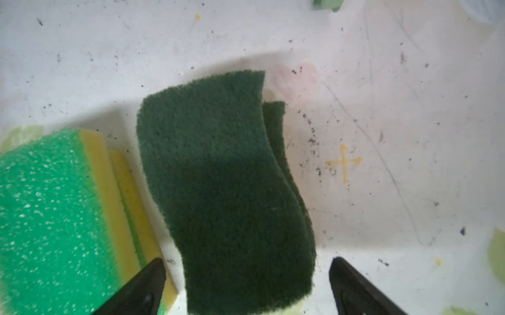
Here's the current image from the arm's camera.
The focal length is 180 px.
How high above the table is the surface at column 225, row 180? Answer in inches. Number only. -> 1.9
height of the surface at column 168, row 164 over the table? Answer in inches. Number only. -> 1.9
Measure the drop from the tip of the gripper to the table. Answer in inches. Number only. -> 1.6
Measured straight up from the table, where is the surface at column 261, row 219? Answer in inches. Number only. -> 1.9
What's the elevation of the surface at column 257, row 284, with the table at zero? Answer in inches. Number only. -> 2.0
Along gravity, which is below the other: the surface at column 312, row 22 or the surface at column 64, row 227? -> surface at column 312, row 22
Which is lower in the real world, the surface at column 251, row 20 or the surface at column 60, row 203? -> surface at column 251, row 20
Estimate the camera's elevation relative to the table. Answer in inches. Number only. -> 5.3
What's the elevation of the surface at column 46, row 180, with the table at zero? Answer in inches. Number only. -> 1.7
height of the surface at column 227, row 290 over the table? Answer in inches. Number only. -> 2.0
